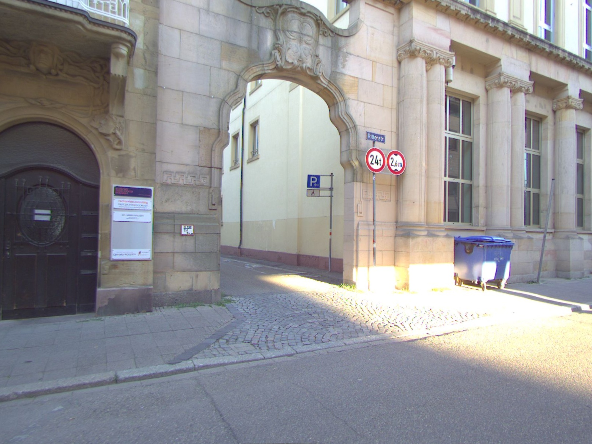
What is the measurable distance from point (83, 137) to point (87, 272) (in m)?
2.11

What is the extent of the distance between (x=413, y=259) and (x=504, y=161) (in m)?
4.72

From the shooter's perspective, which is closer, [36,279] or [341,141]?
[36,279]

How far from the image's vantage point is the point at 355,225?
29.0 ft

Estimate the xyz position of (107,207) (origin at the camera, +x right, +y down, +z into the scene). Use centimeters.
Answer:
(-305, -22, 581)

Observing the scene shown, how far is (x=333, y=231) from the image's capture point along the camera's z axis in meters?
11.7

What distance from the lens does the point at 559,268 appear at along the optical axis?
1271 cm

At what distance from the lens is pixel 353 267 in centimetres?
882

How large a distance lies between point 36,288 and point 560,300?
34.7 feet

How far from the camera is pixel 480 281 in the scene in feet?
31.1

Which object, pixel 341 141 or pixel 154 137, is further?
pixel 341 141

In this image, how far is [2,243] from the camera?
543 centimetres

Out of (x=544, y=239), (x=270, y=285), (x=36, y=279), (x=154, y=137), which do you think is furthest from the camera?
(x=544, y=239)

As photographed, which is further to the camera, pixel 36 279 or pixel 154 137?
pixel 154 137

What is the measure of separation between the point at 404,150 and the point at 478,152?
3545mm

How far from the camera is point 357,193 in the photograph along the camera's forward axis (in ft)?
29.4

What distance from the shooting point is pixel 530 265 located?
12254 millimetres

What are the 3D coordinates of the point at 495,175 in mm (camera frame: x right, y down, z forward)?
(5941, -1342, 11041)

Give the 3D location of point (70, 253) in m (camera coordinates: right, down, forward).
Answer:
(-3.69, 0.50, 5.84)

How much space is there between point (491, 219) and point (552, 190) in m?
3.86

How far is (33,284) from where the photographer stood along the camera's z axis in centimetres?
561

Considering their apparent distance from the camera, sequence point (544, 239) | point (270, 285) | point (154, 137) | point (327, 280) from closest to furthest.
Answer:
point (154, 137)
point (270, 285)
point (327, 280)
point (544, 239)

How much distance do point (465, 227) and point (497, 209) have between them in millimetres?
1140
